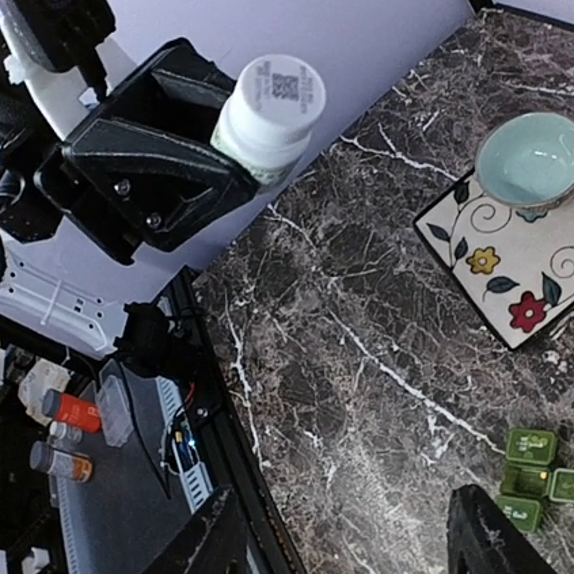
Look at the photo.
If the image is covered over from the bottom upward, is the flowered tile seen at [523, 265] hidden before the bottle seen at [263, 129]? yes
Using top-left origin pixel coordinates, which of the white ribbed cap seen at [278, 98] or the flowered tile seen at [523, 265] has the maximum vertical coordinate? the flowered tile
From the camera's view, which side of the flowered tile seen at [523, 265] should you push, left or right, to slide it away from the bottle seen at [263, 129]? left
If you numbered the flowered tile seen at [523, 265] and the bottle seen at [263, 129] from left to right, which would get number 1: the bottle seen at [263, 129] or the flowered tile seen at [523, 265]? the bottle
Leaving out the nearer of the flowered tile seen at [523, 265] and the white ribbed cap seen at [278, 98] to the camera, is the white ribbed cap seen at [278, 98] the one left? no
